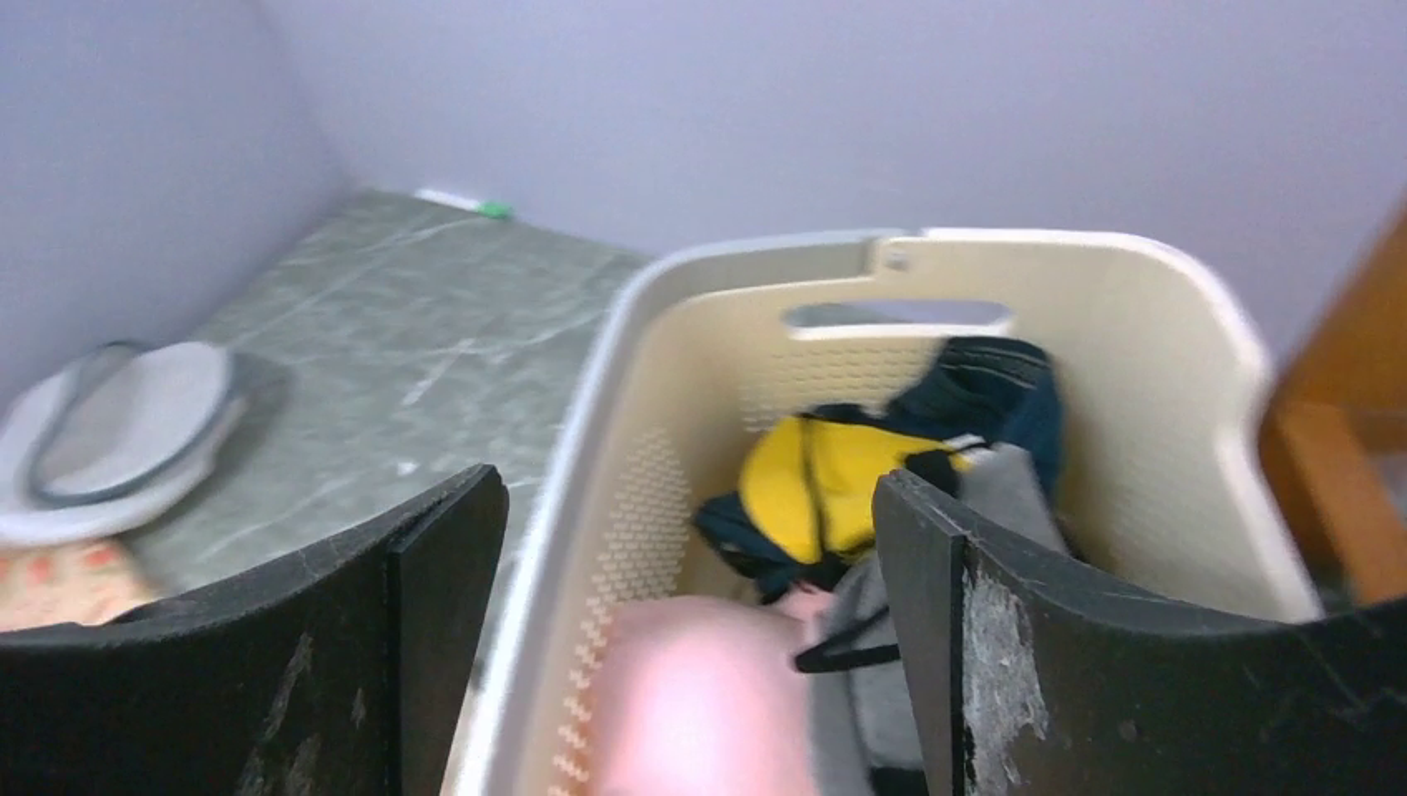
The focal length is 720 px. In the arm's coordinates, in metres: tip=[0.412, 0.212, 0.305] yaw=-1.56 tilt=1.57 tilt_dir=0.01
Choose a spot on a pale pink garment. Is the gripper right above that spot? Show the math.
Pale pink garment: pixel (701, 687)
Going straight down, the gripper lands at: (762, 721)
Gap right in the image ≈ -0.023 m
Gap up in the image ≈ 0.012 m
Image right, in the arm's axes = (cos(yaw), sin(yaw)) = (cos(-1.56), sin(-1.56)) = (0.011, -1.000)
Image up, in the arm's axes = (-sin(yaw), cos(yaw)) = (1.000, 0.011)
Move = gap right * image right + gap up * image up = -0.023 * (0.011, -1.000) + 0.012 * (1.000, 0.011) = (0.012, 0.023) m
Target = tip + move = (0.412, 0.212) + (0.012, 0.023) = (0.424, 0.235) m
Distance to move = sqrt(0.012^2 + 0.023^2) = 0.026 m
Lined up (within 0.02 m)? 0.026 >= 0.02, so no
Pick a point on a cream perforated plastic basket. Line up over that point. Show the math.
Cream perforated plastic basket: pixel (701, 368)
Going straight down, the gripper lands at: (762, 721)
Gap right in the image ≈ -0.026 m
Gap up in the image ≈ 0.179 m
Image right, in the arm's axes = (cos(yaw), sin(yaw)) = (cos(-1.56), sin(-1.56)) = (0.011, -1.000)
Image up, in the arm's axes = (-sin(yaw), cos(yaw)) = (1.000, 0.011)
Move = gap right * image right + gap up * image up = -0.026 * (0.011, -1.000) + 0.179 * (1.000, 0.011) = (0.179, 0.028) m
Target = tip + move = (0.412, 0.212) + (0.179, 0.028) = (0.591, 0.240) m
Distance to move = sqrt(0.179^2 + 0.028^2) = 0.181 m
Lined up to begin with (within 0.02 m)? 0.181 >= 0.02, so no
